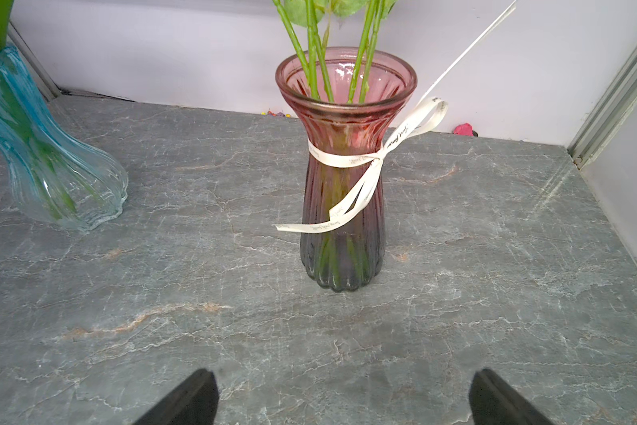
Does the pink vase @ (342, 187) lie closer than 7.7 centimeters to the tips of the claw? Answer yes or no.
No

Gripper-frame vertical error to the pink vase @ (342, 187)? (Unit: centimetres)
2.1 centimeters up

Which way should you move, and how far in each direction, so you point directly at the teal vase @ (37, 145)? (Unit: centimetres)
35.1 centimeters to the left / 3.4 centimeters up

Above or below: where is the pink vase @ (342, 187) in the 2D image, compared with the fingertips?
Above

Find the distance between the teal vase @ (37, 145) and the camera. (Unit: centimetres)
~30.7 centimeters

